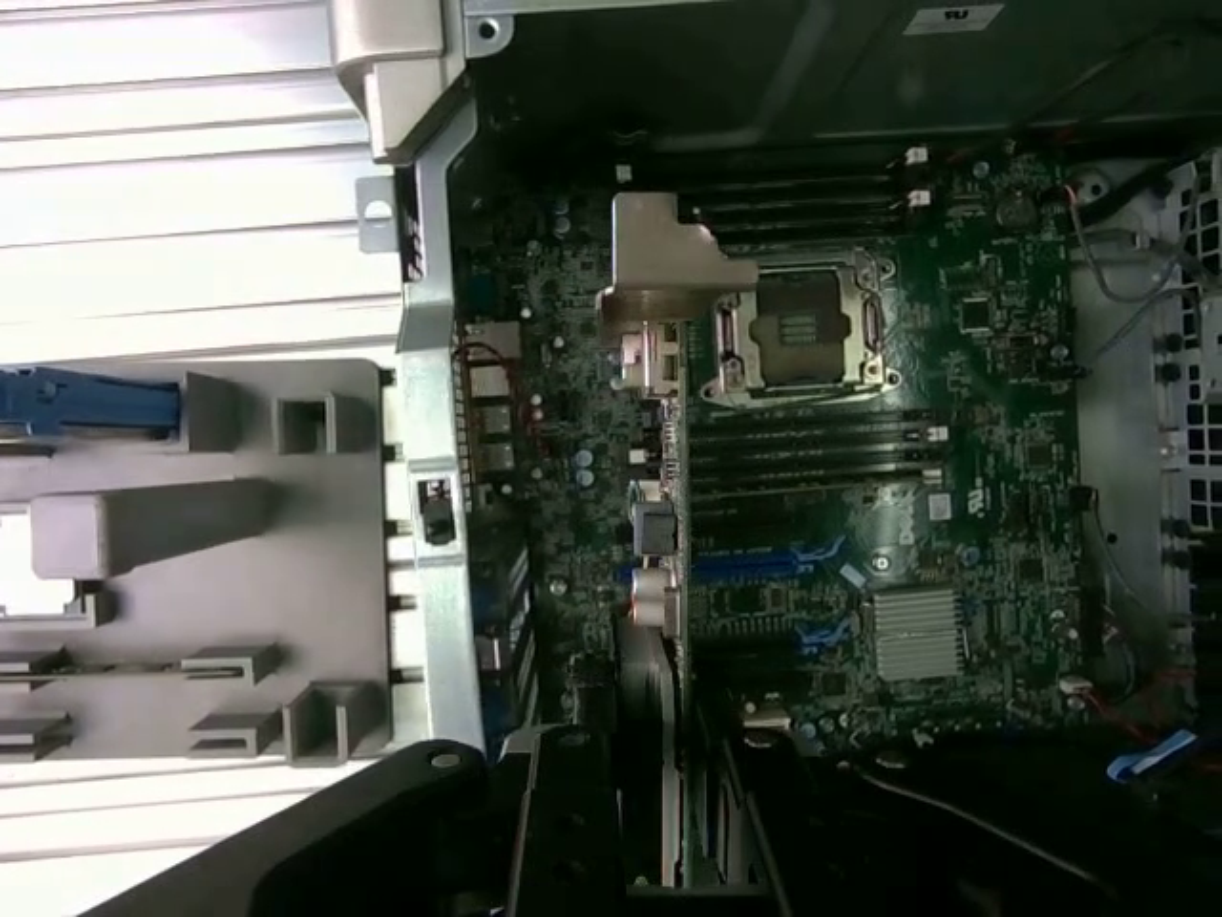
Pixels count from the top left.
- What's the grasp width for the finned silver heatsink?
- 4.3 cm
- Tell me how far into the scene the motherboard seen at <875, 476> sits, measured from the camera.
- 37.7 cm
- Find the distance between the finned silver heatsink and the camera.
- 37.8 cm
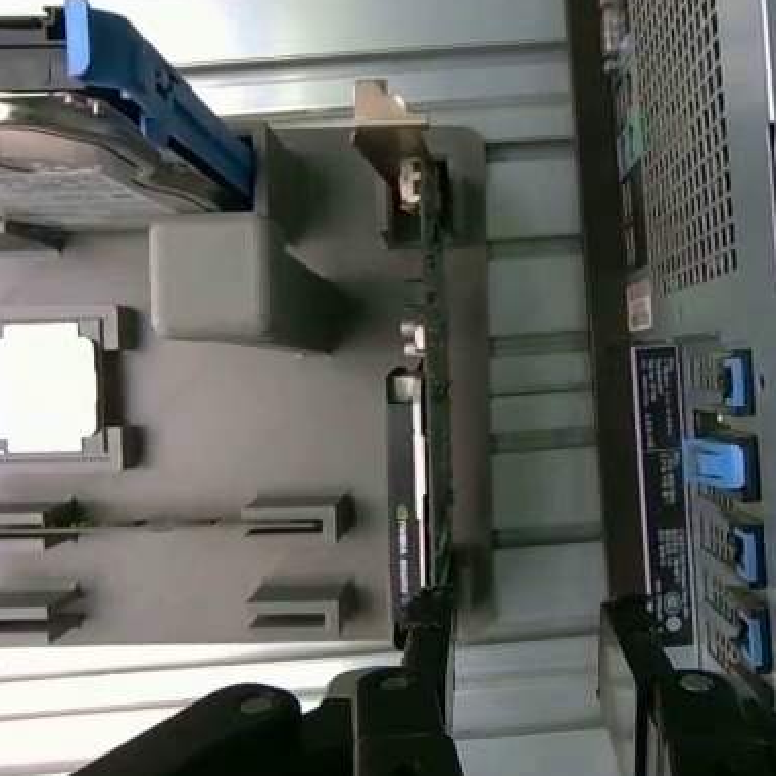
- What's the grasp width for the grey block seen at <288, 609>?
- 2.2 cm
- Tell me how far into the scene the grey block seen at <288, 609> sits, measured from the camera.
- 30.3 cm
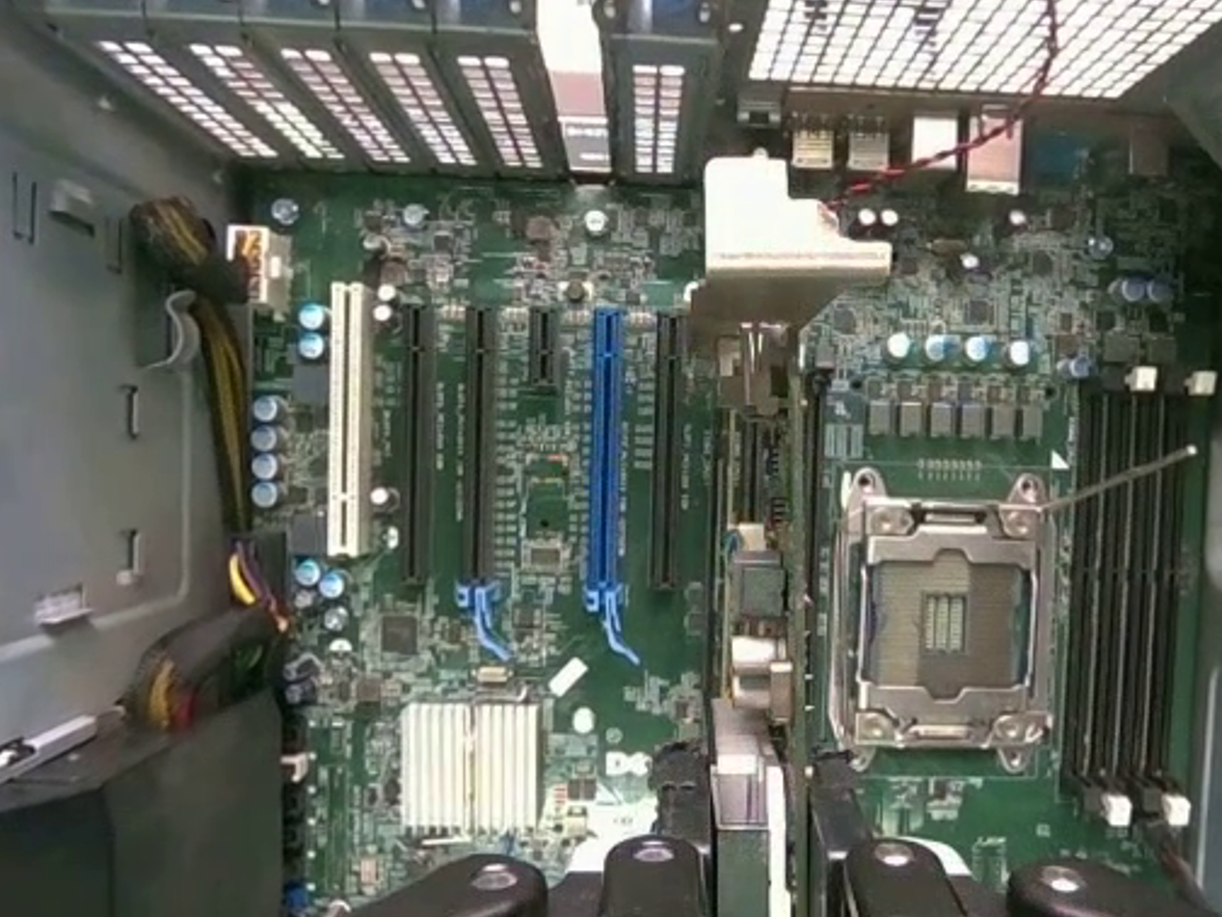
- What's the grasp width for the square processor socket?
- 7.5 cm
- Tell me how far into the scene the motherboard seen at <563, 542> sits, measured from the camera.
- 31.4 cm
